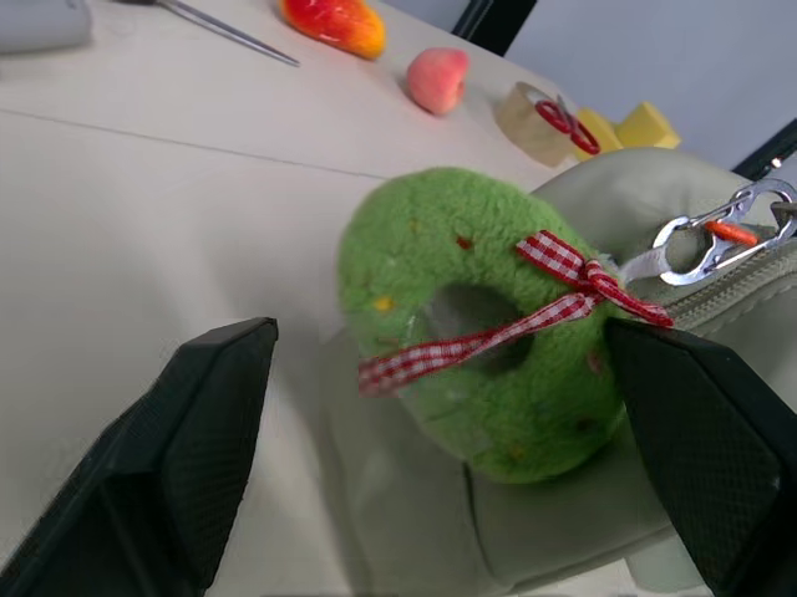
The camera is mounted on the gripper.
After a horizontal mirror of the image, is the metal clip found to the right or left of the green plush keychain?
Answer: left
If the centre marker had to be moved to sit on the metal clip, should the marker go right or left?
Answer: right
